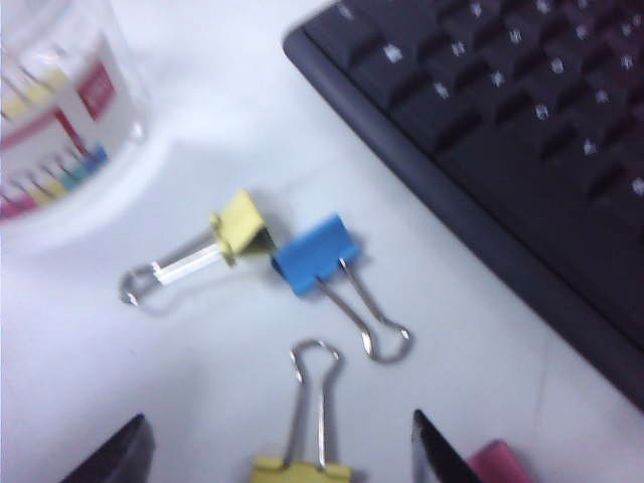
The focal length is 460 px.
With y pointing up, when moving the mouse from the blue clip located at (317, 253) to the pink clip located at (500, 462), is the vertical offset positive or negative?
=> Negative
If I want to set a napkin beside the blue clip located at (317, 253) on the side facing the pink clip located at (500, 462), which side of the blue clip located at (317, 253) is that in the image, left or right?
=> Right
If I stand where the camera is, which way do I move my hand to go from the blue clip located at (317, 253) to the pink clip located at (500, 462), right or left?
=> Right
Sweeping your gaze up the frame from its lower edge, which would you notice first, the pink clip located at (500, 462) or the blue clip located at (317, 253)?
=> The pink clip
